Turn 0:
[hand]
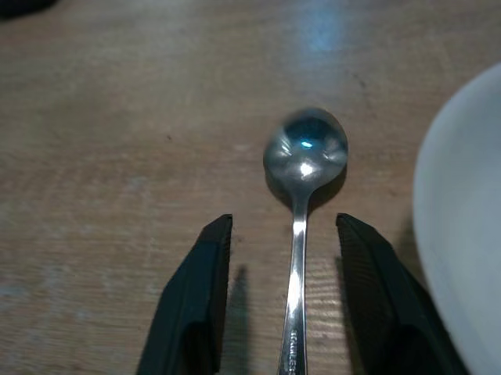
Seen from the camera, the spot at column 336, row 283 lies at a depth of 116 millimeters.
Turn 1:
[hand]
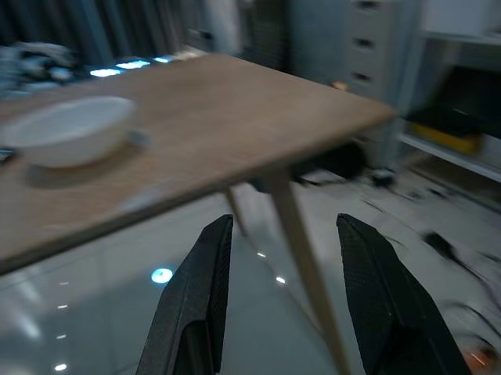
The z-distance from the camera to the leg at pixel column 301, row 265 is 621 millimeters.
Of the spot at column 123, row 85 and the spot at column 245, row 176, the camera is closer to the spot at column 245, row 176.
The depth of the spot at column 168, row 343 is 62 millimeters.
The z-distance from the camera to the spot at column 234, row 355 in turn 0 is 109 millimeters.
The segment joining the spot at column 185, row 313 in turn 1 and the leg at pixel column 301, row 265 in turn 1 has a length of 581 millimeters.
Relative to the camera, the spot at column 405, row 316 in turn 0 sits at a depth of 65 millimeters.
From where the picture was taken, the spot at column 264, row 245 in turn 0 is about 130 millimeters away.
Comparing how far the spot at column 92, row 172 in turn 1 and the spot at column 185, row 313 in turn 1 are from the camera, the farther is the spot at column 92, row 172 in turn 1.
